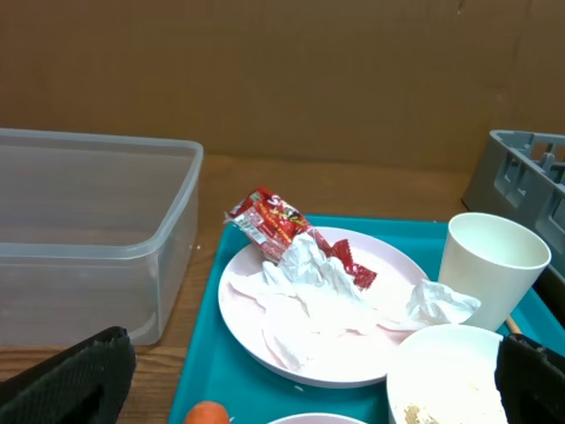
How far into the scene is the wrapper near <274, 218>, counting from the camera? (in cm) ~34.9 cm
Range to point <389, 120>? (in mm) ~576 mm
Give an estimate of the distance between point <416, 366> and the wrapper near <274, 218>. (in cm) ~17.1 cm
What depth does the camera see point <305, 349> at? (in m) ~0.280 m
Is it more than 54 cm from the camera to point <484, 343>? no
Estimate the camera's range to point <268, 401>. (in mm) ~256 mm
